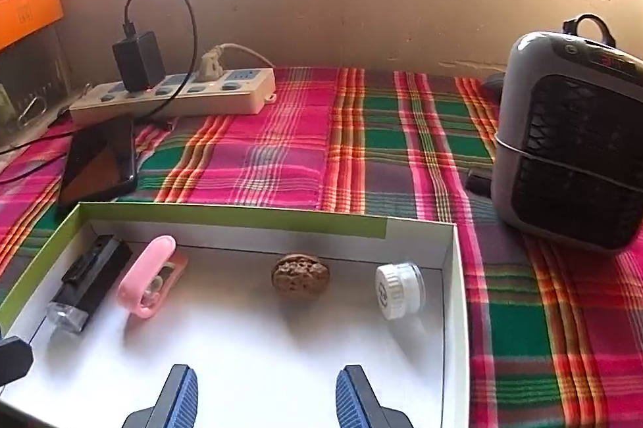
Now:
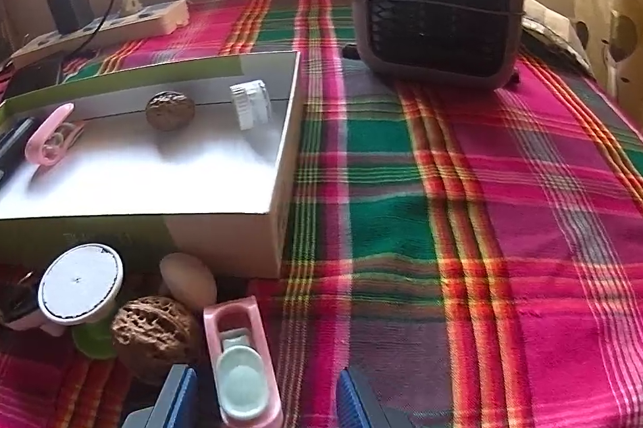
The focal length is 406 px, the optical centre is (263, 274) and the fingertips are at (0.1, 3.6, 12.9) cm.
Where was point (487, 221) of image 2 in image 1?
out of view
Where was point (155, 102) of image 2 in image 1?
[288, 271]
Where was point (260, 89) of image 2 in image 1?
[415, 276]
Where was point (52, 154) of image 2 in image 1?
[151, 302]
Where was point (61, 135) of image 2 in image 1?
[160, 278]
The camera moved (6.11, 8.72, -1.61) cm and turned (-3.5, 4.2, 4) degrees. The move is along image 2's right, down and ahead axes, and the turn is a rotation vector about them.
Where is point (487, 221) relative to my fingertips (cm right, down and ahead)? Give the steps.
Match in image 1: out of view, so can't triangulate
Depth ≈ 16.2 cm
Right of the camera ≈ 10.1 cm
Down from the camera ≈ -2.4 cm
From the fingertips = (right, down, depth) - fingertips = (10.1, -2.4, 16.2) - (0.1, 3.6, 12.9) = (10.0, -6.0, 3.3) cm
Between the fingers? no
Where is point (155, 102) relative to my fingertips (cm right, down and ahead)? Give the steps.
Match in image 1: (288, 271)
Lens distortion: too large to triangulate
Depth ≈ 22.0 cm
Right of the camera ≈ -6.4 cm
Down from the camera ≈ -10.2 cm
From the fingertips = (right, down, depth) - fingertips = (-6.4, -10.2, 22.0) - (0.1, 3.6, 12.9) = (-6.5, -13.8, 9.1) cm
Between the fingers? no
